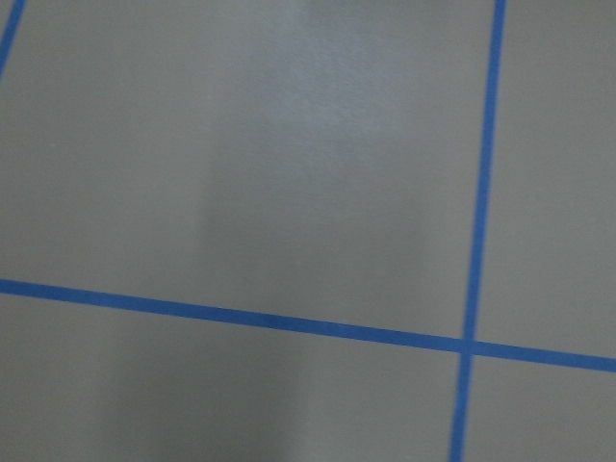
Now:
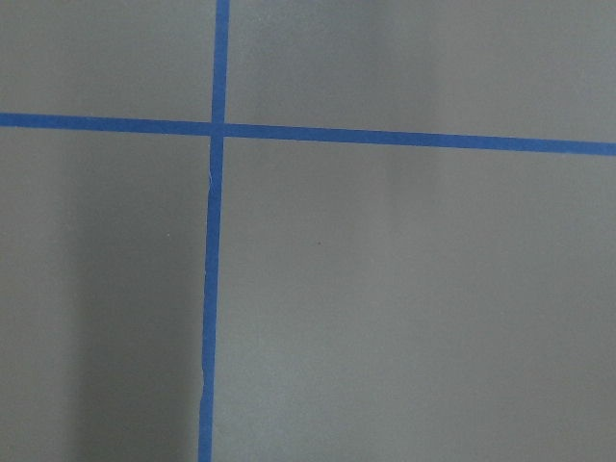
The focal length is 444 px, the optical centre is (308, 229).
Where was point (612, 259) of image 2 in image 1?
out of view
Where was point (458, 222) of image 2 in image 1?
out of view
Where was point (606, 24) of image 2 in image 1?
out of view
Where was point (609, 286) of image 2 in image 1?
out of view
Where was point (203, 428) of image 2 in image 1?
out of view
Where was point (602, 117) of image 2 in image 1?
out of view
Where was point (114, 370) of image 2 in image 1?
out of view
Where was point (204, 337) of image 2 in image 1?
out of view
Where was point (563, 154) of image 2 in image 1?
out of view
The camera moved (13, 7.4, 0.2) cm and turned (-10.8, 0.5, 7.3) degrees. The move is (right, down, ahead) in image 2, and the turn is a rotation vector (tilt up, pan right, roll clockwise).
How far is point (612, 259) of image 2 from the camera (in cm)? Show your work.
In image 1: out of view, so can't triangulate
Estimated depth ≈ 36.7 cm
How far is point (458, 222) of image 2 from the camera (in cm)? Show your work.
In image 1: out of view, so can't triangulate
Estimated depth ≈ 35.8 cm
